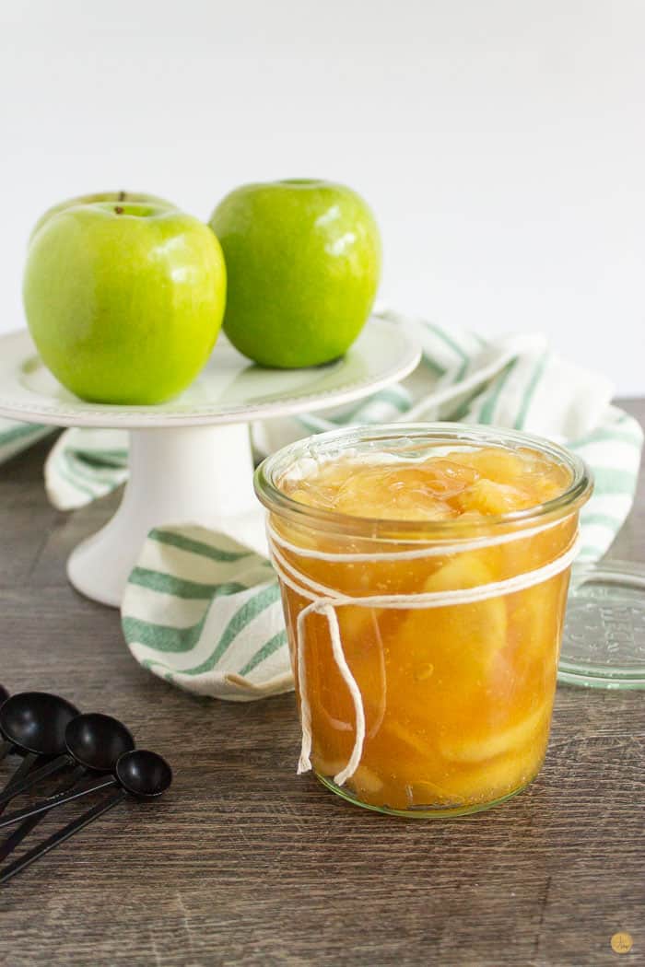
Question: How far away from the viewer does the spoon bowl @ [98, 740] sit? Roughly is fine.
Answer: approximately 57 cm

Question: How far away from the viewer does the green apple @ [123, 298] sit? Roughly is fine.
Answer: approximately 67 cm

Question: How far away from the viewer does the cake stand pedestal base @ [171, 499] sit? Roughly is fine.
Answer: approximately 72 cm

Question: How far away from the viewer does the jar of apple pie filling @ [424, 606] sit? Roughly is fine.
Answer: approximately 51 cm

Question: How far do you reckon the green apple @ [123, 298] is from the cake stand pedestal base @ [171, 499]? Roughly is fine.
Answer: approximately 10 cm

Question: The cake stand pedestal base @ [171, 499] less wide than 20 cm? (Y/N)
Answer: Y

